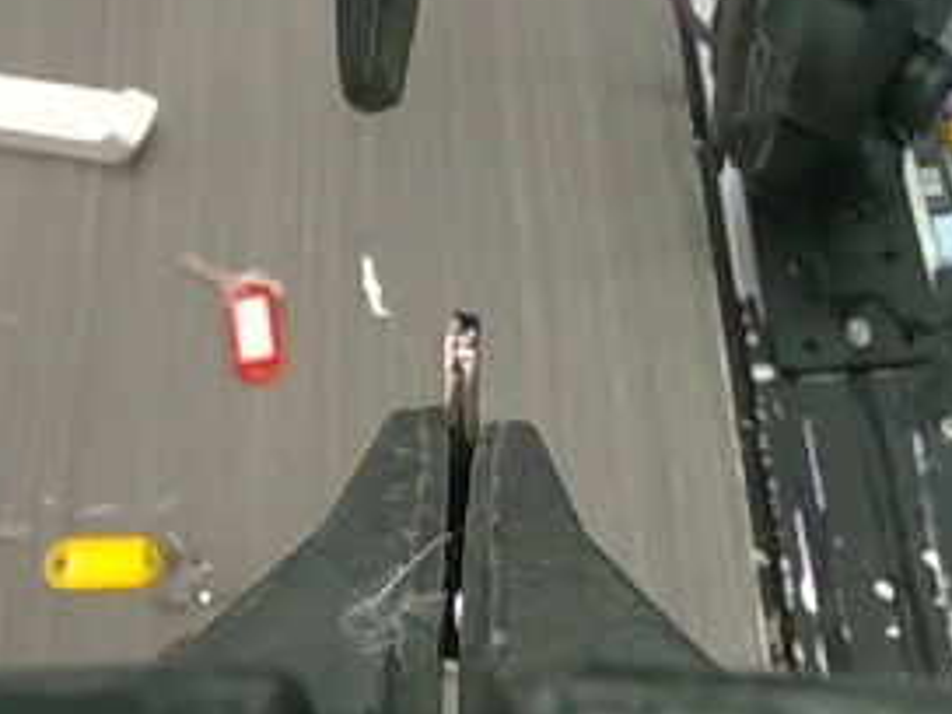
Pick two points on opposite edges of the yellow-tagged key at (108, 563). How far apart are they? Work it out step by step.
True span ≈ 4.9 cm
Edges: (47, 563), (162, 563)
Span in the image = 162 - 47 = 115 px
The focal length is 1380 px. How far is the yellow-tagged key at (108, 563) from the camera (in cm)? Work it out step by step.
Distance = focal length × true span / span in the image = 1380 × 4.9 / 115 = 58.8 cm
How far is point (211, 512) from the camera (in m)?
0.57
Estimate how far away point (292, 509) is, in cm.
56.6
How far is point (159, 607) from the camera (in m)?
0.55
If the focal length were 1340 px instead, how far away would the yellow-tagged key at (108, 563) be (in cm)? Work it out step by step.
Distance = focal length × true span / span in the image = 1340 × 4.9 / 115 = 57.1 cm
